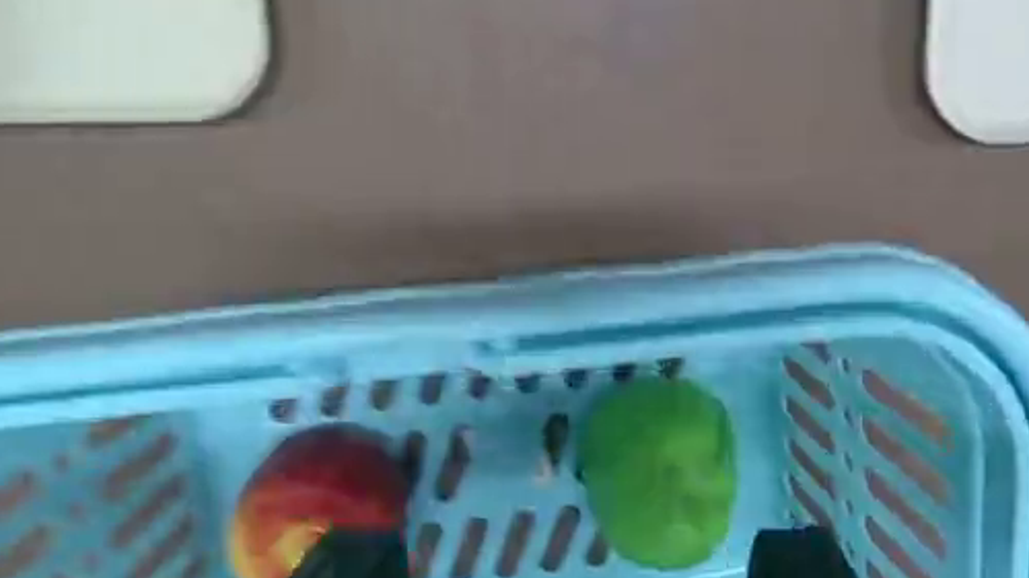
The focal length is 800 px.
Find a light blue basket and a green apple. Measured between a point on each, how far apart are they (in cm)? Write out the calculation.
Light blue basket: pixel (902, 410), depth ≈ 25.1 cm
Green apple: pixel (655, 457), depth ≈ 30.6 cm
Offset in the image plane ≈ 8.1 cm
Depth offset = 30.6 − 25.1 = 5.5 cm
Total distance = √(offset in the image plane² + depth offset²) = √(8.1² + 5.5²) = 9.8 cm
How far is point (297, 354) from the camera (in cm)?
16.9
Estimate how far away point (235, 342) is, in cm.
16.7
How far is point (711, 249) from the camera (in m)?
0.358
